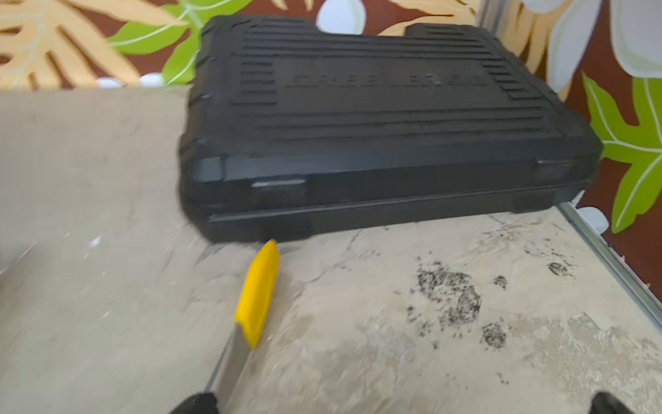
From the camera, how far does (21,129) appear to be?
1.375 feet

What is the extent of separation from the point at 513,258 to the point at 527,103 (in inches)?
5.81

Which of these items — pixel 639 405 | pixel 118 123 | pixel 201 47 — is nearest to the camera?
pixel 639 405

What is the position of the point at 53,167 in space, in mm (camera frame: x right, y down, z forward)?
(-237, -33, 382)

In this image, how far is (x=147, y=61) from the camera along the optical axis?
1.670 feet

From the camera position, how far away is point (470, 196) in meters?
0.313

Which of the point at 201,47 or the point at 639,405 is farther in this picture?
the point at 201,47

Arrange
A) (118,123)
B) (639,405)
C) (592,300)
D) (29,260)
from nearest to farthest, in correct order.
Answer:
(639,405)
(592,300)
(29,260)
(118,123)

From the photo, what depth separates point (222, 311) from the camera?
11.10 inches

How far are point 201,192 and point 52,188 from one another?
0.168m

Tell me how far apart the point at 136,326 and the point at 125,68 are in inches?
13.76

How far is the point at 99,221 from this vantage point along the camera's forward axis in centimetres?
33.9

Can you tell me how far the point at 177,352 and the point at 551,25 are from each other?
51.0cm

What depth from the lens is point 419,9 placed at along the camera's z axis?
52.1cm

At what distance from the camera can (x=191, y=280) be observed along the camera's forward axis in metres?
0.300

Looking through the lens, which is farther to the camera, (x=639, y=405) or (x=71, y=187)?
(x=71, y=187)

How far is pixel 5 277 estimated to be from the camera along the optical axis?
0.991 ft

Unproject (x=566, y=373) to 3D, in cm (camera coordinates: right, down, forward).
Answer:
(16.6, 11.0, 24.5)

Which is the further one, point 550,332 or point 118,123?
point 118,123

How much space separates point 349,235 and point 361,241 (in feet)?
0.039

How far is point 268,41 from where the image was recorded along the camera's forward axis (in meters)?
0.409

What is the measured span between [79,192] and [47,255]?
6.5 centimetres

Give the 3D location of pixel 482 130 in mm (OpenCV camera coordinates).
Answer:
(134, -62, 312)
